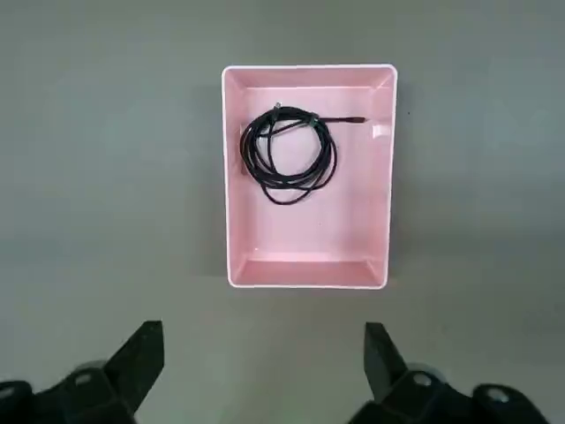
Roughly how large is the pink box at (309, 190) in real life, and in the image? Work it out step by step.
Real size ≈ 32.5 cm
Endpoints: (309, 65), (309, 286)
Apparent size = 286 - 65 = 221 px
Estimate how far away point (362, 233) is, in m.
0.61
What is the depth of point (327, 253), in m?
0.61
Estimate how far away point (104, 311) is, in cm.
65.3
